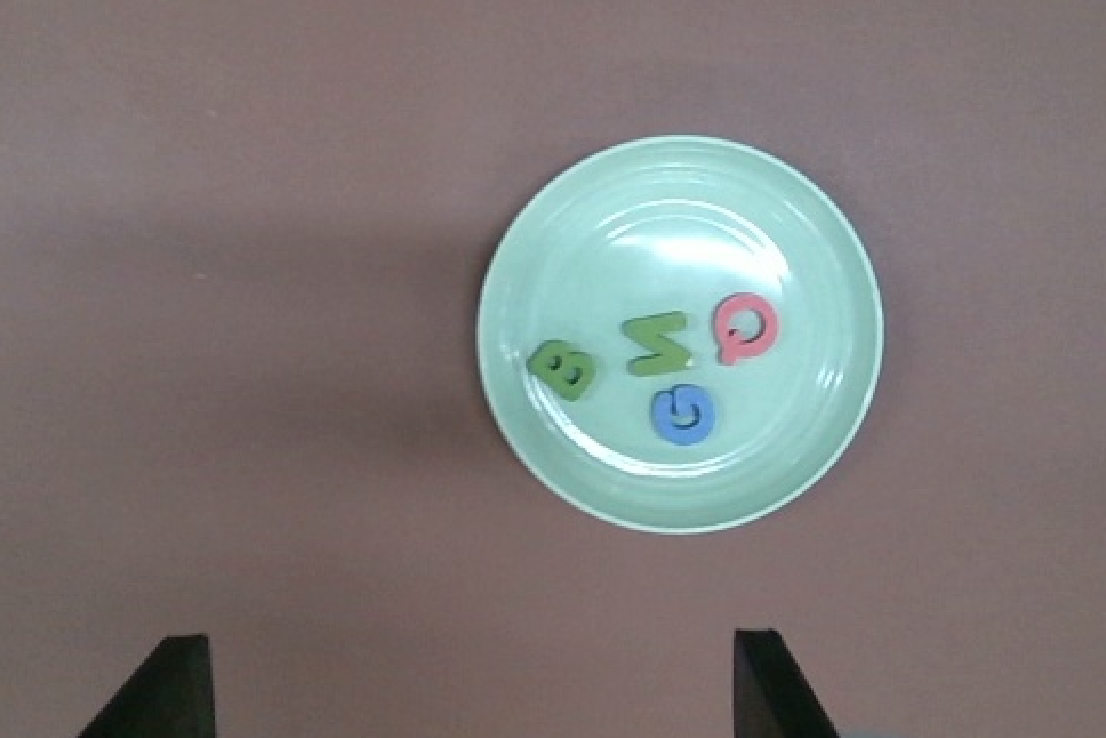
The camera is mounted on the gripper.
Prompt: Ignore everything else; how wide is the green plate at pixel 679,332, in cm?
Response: About 19.8 centimetres across.

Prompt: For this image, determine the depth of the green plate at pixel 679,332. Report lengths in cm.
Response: Approximately 45.4 centimetres.

